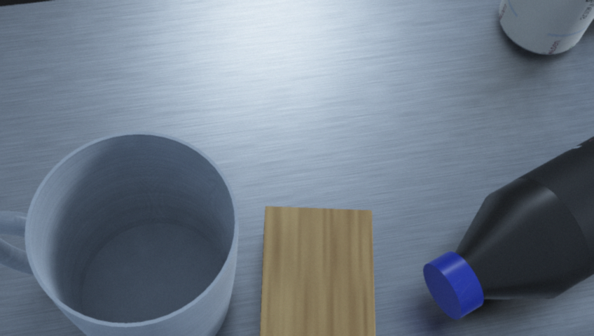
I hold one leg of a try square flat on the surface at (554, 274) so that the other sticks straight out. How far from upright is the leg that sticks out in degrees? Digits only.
57

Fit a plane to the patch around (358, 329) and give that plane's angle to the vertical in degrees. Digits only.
90

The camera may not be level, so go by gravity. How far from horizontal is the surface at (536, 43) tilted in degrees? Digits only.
90

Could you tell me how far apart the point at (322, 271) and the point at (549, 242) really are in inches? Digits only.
4

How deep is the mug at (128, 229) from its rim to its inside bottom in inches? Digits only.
3

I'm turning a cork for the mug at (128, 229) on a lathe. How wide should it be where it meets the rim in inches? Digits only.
3

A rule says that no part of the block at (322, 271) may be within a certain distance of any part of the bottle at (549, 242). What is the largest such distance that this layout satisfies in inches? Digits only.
1

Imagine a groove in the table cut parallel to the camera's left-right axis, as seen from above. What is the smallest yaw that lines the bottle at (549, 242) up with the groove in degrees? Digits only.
30

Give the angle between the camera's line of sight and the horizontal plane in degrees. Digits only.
63

